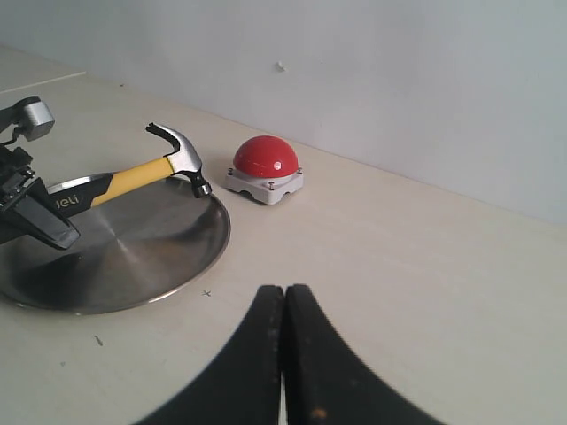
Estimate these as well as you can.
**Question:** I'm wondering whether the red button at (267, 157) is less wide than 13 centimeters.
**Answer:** yes

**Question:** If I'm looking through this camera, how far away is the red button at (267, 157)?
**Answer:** Maybe 58 centimeters.

